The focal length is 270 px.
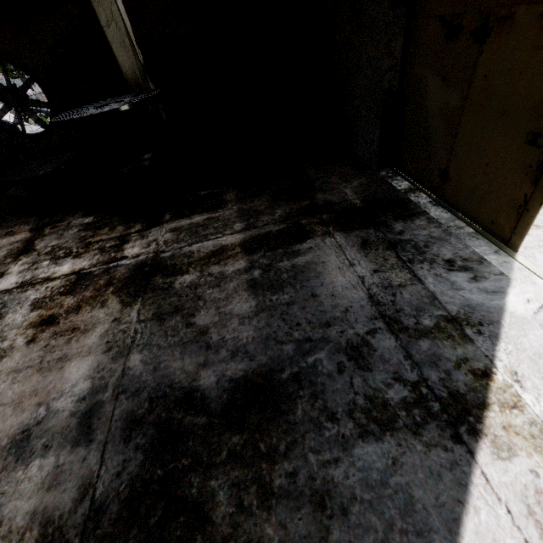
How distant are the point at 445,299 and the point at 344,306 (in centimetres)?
100

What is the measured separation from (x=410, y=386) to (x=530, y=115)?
8.95 ft

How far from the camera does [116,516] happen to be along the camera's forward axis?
76.0 inches

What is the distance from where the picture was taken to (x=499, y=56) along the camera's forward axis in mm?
2674

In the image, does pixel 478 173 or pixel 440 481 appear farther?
pixel 478 173

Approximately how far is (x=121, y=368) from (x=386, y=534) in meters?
2.63

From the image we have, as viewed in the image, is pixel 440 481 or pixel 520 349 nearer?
pixel 440 481

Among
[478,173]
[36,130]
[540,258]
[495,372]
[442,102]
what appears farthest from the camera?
[36,130]

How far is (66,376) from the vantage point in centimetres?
290

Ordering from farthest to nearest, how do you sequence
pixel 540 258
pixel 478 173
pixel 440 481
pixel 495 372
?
pixel 478 173, pixel 540 258, pixel 495 372, pixel 440 481

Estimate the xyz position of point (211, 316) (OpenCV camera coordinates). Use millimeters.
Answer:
(-695, 527, 3154)

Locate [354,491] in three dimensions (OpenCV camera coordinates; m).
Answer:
(0.55, 1.46, 1.80)

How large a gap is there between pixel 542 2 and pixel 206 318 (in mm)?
4159

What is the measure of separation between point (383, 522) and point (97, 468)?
7.05 feet

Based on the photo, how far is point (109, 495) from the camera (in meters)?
2.03

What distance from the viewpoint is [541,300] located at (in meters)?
2.57

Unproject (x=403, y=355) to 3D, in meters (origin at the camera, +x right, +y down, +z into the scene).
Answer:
(1.18, 0.74, 2.42)

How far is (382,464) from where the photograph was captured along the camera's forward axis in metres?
1.88

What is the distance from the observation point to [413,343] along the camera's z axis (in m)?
2.48

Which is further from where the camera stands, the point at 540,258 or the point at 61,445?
the point at 540,258

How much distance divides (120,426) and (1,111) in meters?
11.3

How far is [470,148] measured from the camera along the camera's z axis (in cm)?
327

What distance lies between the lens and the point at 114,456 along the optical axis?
222cm
